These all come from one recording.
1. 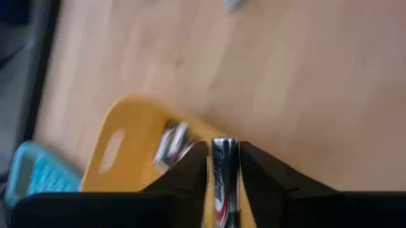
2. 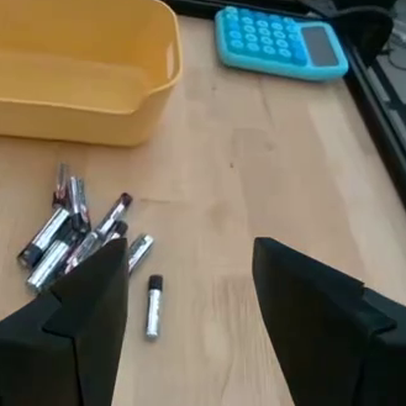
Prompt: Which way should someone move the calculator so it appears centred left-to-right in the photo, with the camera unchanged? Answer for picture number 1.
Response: Right.

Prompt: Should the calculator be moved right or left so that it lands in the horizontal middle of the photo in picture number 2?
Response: Left.

